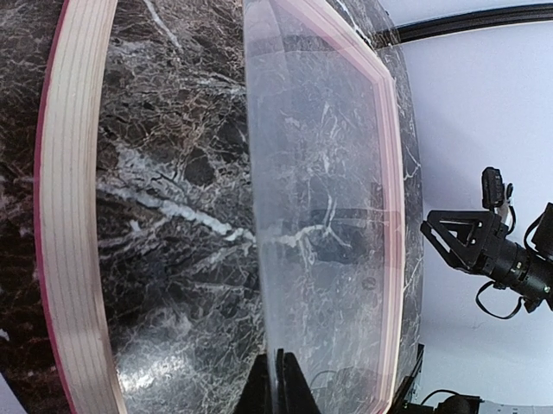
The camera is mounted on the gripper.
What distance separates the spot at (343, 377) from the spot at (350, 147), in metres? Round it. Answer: 0.21 metres
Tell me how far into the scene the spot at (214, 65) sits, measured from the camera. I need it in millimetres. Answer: 133 millimetres
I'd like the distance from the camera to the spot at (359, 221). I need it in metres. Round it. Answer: 0.26 metres
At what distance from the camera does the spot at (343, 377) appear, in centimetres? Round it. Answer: 24 centimetres
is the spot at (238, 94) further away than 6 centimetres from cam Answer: yes
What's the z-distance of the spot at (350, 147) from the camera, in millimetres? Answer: 251 millimetres
